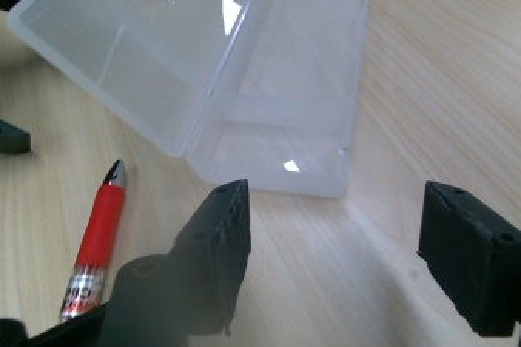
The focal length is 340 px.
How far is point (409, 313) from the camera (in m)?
0.128
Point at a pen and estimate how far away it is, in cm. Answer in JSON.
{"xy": [80, 301], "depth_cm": 12.9}
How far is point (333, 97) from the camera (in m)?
0.189
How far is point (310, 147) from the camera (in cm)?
17.2
